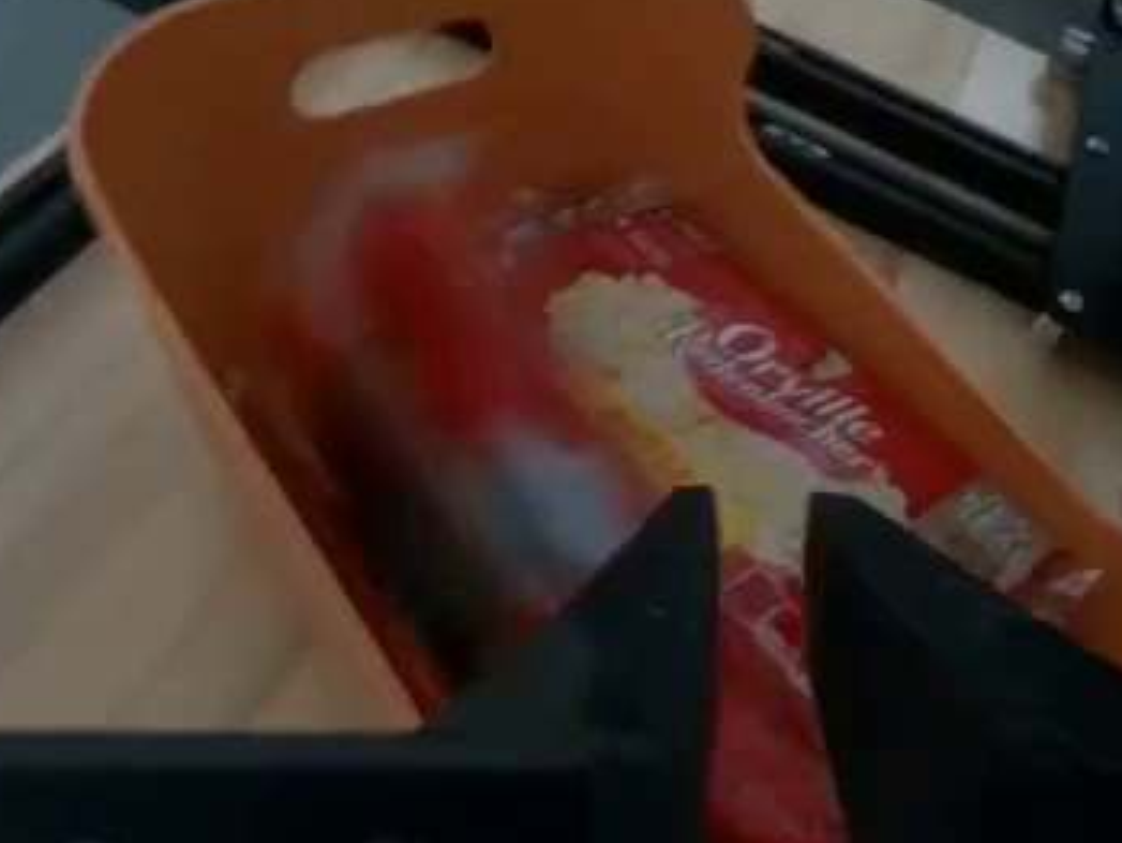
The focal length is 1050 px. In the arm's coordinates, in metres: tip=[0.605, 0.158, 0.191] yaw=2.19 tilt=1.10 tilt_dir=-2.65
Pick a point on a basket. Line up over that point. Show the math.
Basket: at (596, 107)
Where the gripper would land: below the picture
Error right in the picture: about -0.014 m
Error up in the picture: about 0.199 m
Picture right, in the arm's axes = (cos(yaw), sin(yaw)) = (cos(2.19), sin(2.19)) = (-0.580, 0.814)
Picture up, in the arm's axes = (-sin(yaw), cos(yaw)) = (-0.814, -0.580)
Move = error right * picture right + error up * picture up = -0.014 * (-0.580, 0.814) + 0.199 * (-0.814, -0.580) = (-0.154, -0.127) m
New position = tip + move = (0.605, 0.158) + (-0.154, -0.127) = (0.451, 0.031) m
Distance to move = sqrt((-0.154)^2 + (-0.127)^2) = 0.200 m
Lined up before the move (within 0.02 m)? 0.200 >= 0.02, so no
